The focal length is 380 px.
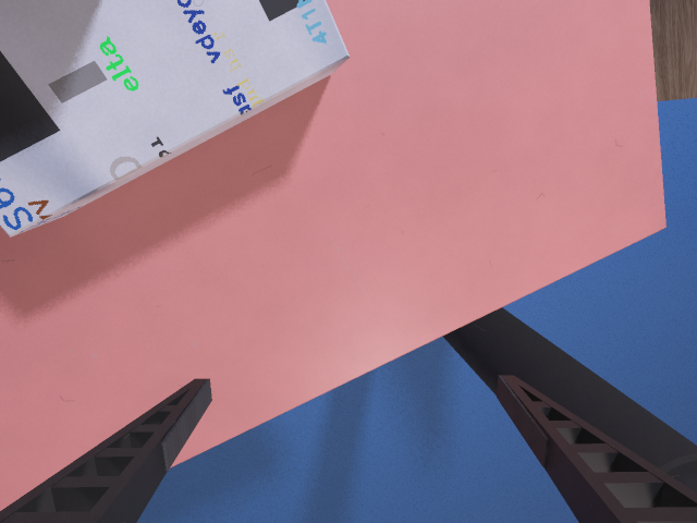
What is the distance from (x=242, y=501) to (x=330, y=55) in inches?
54.00

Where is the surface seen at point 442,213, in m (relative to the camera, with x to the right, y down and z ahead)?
(0.048, -0.025, 0.194)

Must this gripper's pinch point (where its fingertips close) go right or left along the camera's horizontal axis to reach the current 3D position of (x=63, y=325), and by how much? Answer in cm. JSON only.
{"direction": "left", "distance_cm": 13.0}

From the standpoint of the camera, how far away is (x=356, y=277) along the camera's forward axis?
195mm

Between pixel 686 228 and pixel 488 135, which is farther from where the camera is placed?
pixel 686 228

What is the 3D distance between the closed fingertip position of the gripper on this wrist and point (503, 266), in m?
0.133

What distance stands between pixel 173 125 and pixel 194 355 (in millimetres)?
114

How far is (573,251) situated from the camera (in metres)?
0.218

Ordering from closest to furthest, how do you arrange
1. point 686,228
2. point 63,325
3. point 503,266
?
point 63,325
point 503,266
point 686,228

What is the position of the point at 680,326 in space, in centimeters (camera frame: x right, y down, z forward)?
(118.0, 23.1, 135.1)

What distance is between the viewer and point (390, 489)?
4.256 feet

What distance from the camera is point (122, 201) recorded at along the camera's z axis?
6.35 inches

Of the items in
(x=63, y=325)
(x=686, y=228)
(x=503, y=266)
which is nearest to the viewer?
(x=63, y=325)

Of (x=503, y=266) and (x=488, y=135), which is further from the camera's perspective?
(x=503, y=266)

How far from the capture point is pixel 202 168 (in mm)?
164

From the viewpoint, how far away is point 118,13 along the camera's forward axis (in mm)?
112

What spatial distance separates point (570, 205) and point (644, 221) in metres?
0.054

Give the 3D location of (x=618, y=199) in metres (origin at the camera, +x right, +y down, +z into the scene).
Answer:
(0.152, -0.035, 0.214)

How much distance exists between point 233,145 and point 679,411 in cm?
200.1

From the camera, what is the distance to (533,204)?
0.203 metres

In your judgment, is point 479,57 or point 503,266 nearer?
point 479,57

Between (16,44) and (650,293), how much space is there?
1.618m

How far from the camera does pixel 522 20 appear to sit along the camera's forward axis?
173mm

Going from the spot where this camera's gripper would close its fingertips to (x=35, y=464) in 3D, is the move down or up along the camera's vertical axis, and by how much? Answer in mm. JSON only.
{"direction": "down", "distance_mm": 63}

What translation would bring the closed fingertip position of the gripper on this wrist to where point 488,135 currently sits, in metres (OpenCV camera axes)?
(0.067, -0.100, 0.071)

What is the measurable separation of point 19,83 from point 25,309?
0.334 ft

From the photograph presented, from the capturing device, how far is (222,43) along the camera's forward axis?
11.9 centimetres
